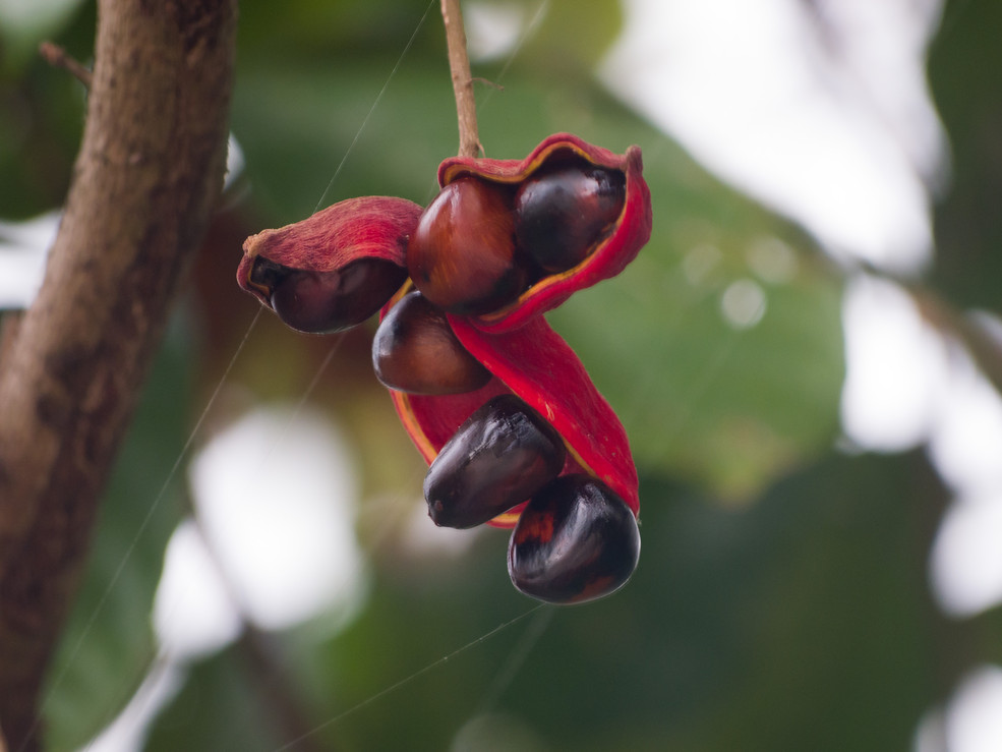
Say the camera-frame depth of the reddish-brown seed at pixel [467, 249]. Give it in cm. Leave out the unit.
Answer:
20.2
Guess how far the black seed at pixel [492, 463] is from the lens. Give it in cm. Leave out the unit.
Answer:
21.1
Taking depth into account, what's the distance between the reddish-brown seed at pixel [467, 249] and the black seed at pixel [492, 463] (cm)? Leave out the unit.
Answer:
3.0
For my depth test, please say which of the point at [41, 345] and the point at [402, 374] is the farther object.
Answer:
point at [41, 345]
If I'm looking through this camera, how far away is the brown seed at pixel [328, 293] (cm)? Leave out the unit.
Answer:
21.2
